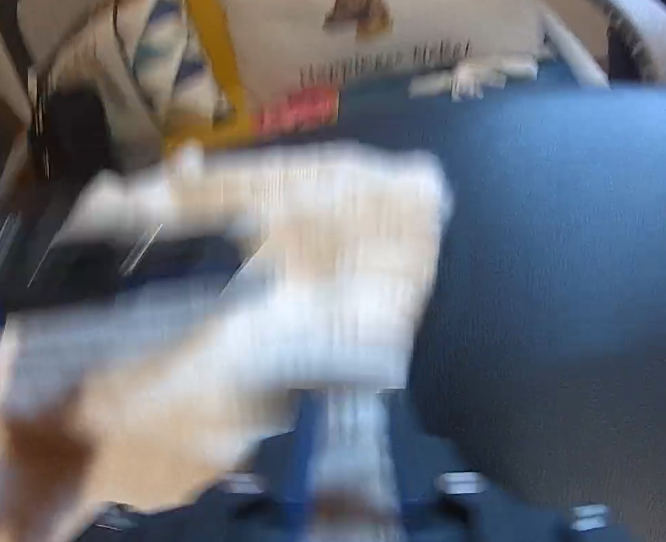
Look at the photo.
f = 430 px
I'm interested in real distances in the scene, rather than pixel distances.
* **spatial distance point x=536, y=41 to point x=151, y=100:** 66 centimeters.
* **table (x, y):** x=636, y=288
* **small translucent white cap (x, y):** Not found.
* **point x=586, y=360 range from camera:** 17 centimeters.
